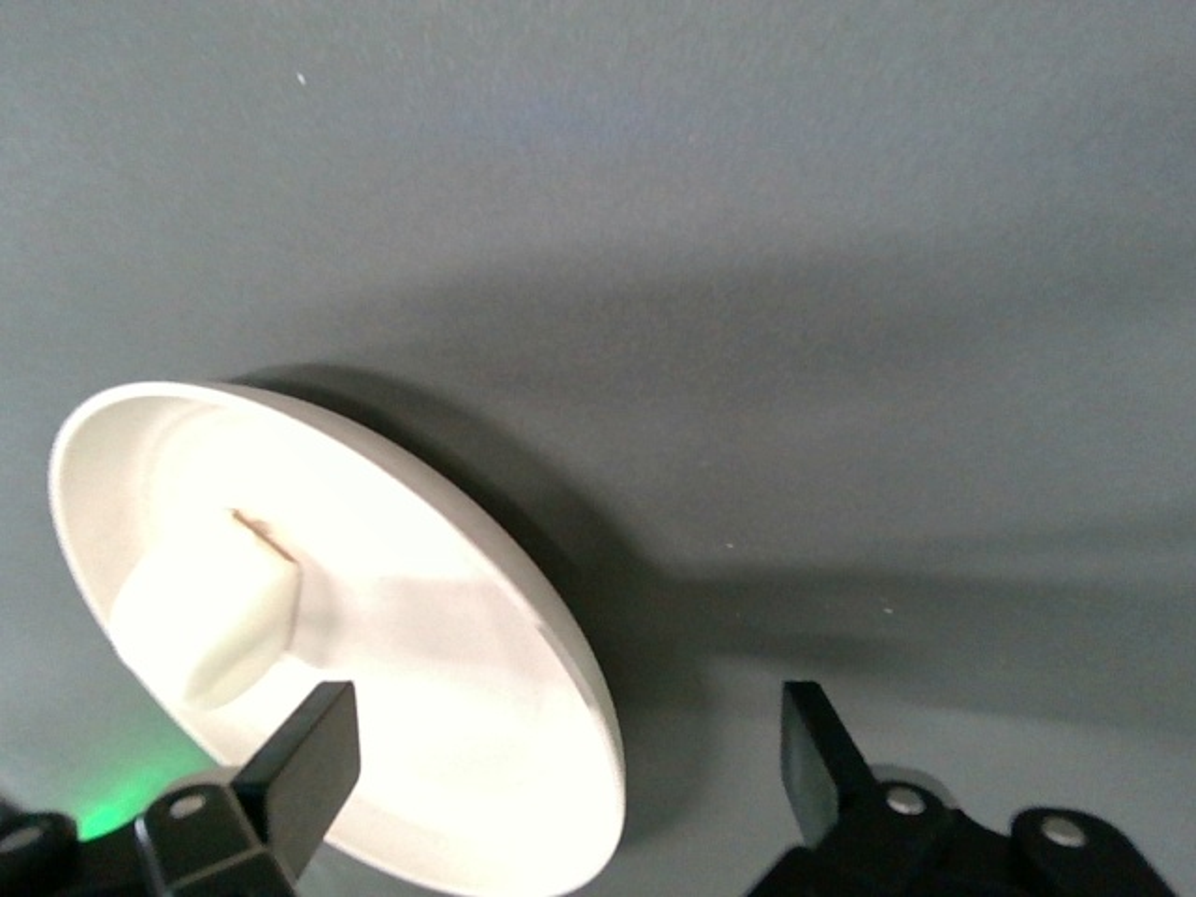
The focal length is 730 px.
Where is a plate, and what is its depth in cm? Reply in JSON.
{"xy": [432, 638], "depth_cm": 21.6}
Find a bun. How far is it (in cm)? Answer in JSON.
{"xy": [208, 619], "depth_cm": 21.7}
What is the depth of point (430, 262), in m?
0.16
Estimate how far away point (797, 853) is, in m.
0.09
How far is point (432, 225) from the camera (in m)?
0.15
